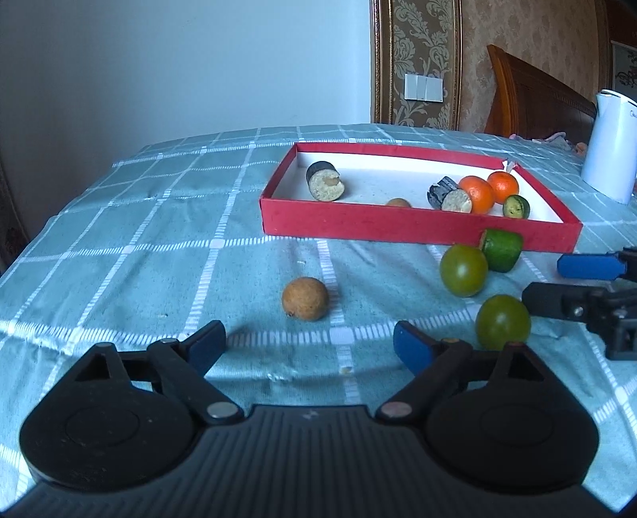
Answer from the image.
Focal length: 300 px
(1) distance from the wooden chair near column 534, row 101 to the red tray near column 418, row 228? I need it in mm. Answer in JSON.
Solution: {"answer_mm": 1471}
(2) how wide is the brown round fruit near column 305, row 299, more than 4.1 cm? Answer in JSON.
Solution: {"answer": false}
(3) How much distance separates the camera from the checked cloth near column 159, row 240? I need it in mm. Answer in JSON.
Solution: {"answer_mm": 255}
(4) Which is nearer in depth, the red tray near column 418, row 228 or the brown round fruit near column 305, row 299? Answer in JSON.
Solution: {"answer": "brown round fruit"}
